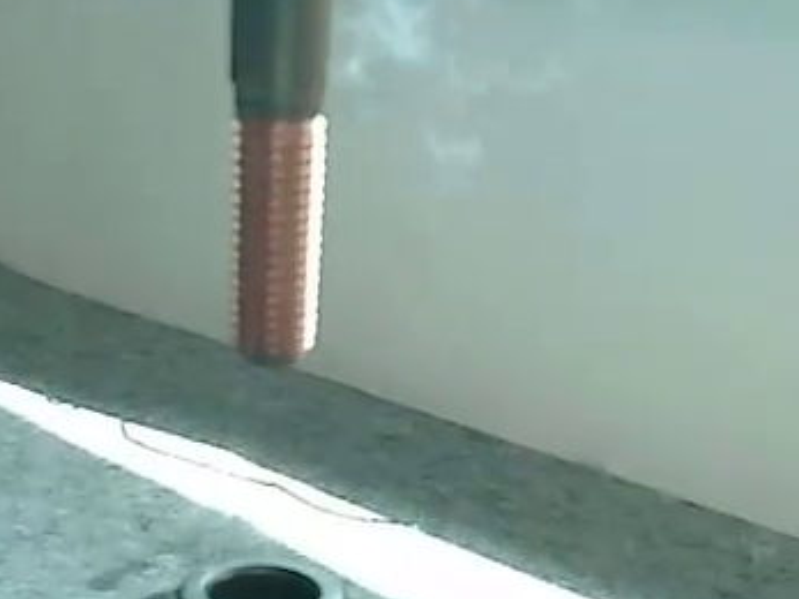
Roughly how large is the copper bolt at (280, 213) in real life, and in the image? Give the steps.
Real size ~ 2.5 cm
Edge pixels: (279, 362), (282, 121)
Size in pixels = sqrt((282 - 279)**2 + (362 - 121)**2) = 241 px
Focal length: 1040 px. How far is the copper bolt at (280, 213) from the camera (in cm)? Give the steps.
Depth = focal length * real size / size in pixels = 1040 * 2.5 / 241 = 10.8 cm
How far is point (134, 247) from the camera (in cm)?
65.2
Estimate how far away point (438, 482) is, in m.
0.48
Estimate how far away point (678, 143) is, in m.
0.44
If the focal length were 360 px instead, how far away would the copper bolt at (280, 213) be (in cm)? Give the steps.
Depth = focal length * real size / size in pixels = 360 * 2.5 / 241 = 3.7 cm
